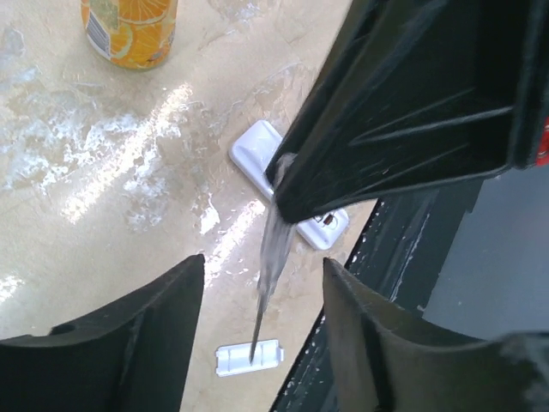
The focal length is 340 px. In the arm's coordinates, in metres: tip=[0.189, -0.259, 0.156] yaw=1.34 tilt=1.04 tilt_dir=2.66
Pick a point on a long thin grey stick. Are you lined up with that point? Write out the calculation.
Long thin grey stick: at (270, 253)
Going straight down, the gripper lands at: (261, 263)
Gap right in the picture ≈ 0.000 m
Gap up in the picture ≈ 0.004 m
Picture right, in the arm's axes = (cos(yaw), sin(yaw)) = (cos(1.34), sin(1.34)) = (0.229, 0.973)
Picture up, in the arm's axes = (-sin(yaw), cos(yaw)) = (-0.973, 0.229)
Move = gap right * picture right + gap up * picture up = 0.000 * (0.229, 0.973) + 0.004 * (-0.973, 0.229) = (-0.004, 0.001) m
Goal = tip + move = (0.189, -0.259) + (-0.004, 0.001) = (0.185, -0.258) m
Distance to move = sqrt((-0.004)^2 + 0.001^2) = 0.004 m
Lined up (within 0.02 m)? 0.004 < 0.02, so yes
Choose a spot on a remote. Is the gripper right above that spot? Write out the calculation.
Remote: at (254, 147)
Going straight down, the gripper lands at: (261, 263)
Gap right in the picture ≈ 0.038 m, ignoring height (the point only appears left of the landing spot because of the viewpoint)
Gap up in the picture ≈ 0.096 m
Picture right, in the arm's axes = (cos(yaw), sin(yaw)) = (cos(1.34), sin(1.34)) = (0.229, 0.973)
Picture up, in the arm's axes = (-sin(yaw), cos(yaw)) = (-0.973, 0.229)
Move = gap right * picture right + gap up * picture up = 0.038 * (0.229, 0.973) + 0.096 * (-0.973, 0.229) = (-0.085, 0.059) m
Goal = tip + move = (0.189, -0.259) + (-0.085, 0.059) = (0.104, -0.200) m
Distance to move = sqrt((-0.085)^2 + 0.059^2) = 0.103 m
Lined up (within 0.02 m)? 0.103 >= 0.02, so no
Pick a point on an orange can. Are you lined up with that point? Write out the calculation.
Orange can: at (129, 30)
Going straight down, the gripper lands at: (261, 263)
Gap right in the picture ≈ -0.064 m
Gap up in the picture ≈ 0.151 m
Picture right, in the arm's axes = (cos(yaw), sin(yaw)) = (cos(1.34), sin(1.34)) = (0.229, 0.973)
Picture up, in the arm's axes = (-sin(yaw), cos(yaw)) = (-0.973, 0.229)
Move = gap right * picture right + gap up * picture up = -0.064 * (0.229, 0.973) + 0.151 * (-0.973, 0.229) = (-0.162, -0.028) m
Goal = tip + move = (0.189, -0.259) + (-0.162, -0.028) = (0.027, -0.287) m
Distance to move = sqrt((-0.162)^2 + (-0.028)^2) = 0.164 m
Lined up (within 0.02 m)? 0.164 >= 0.02, so no
